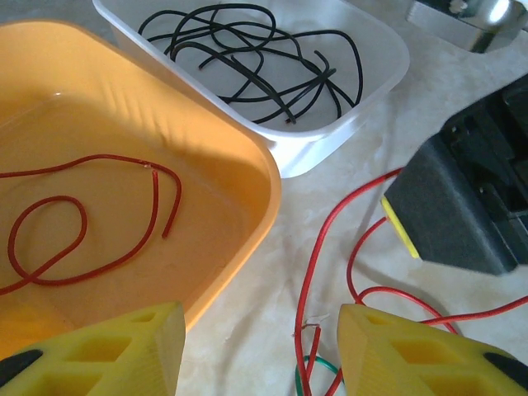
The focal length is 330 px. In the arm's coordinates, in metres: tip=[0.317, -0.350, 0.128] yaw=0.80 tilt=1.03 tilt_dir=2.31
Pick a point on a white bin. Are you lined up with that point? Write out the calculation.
White bin: at (330, 136)
Where the gripper would land if it went straight down: (240, 363)
Gap right in the image ~ 0.048 m
Gap up in the image ~ 0.122 m
Image right, in the arm's axes = (cos(yaw), sin(yaw)) = (cos(0.80), sin(0.80)) = (0.697, 0.717)
Image up, in the arm's axes = (-sin(yaw), cos(yaw)) = (-0.717, 0.697)
Move = gap right * image right + gap up * image up = 0.048 * (0.697, 0.717) + 0.122 * (-0.717, 0.697) = (-0.054, 0.119) m
Goal = tip + move = (0.317, -0.350) + (-0.054, 0.119) = (0.263, -0.231) m
Length of the move = sqrt((-0.054)**2 + 0.119**2) = 0.131 m
Lined up (within 0.02 m)? 0.131 >= 0.02, so no
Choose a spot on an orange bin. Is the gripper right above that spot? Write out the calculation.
Orange bin: at (264, 176)
Where the gripper would land if it went straight down: (240, 363)
Gap right in the image ~ 0.006 m
Gap up in the image ~ 0.088 m
Image right, in the arm's axes = (cos(yaw), sin(yaw)) = (cos(0.80), sin(0.80)) = (0.697, 0.717)
Image up, in the arm's axes = (-sin(yaw), cos(yaw)) = (-0.717, 0.697)
Move = gap right * image right + gap up * image up = 0.006 * (0.697, 0.717) + 0.088 * (-0.717, 0.697) = (-0.059, 0.066) m
Goal = tip + move = (0.317, -0.350) + (-0.059, 0.066) = (0.258, -0.284) m
Length of the move = sqrt((-0.059)**2 + 0.066**2) = 0.089 m
Lined up (within 0.02 m)? 0.089 >= 0.02, so no
